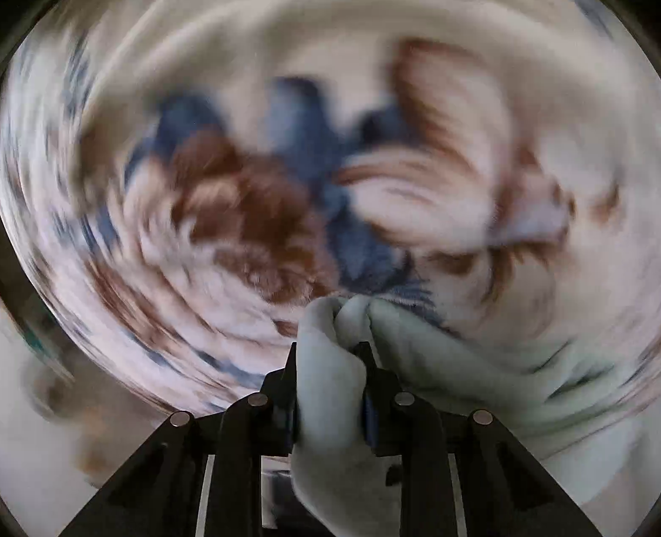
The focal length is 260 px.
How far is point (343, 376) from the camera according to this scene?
8.1 centimetres

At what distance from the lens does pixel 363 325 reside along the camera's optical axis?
108 mm

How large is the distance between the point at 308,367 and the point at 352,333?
2.8cm

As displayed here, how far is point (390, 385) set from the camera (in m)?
0.08

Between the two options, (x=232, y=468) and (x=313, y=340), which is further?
(x=313, y=340)

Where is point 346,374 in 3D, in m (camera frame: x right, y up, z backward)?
(0.005, -0.035, -0.081)

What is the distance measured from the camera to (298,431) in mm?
72

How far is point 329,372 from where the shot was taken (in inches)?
3.20

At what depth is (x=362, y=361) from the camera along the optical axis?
93 mm

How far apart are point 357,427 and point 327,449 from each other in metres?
0.01

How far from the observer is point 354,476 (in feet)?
0.21

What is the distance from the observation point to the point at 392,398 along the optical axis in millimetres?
75

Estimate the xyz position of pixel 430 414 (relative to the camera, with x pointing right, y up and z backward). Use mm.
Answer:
(30, -43, -65)

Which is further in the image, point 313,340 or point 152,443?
point 313,340

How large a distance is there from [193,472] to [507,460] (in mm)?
90

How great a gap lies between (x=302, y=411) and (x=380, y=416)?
0.084 feet

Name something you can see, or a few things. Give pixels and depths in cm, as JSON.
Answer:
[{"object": "pants", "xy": [331, 387], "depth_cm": 7.8}]
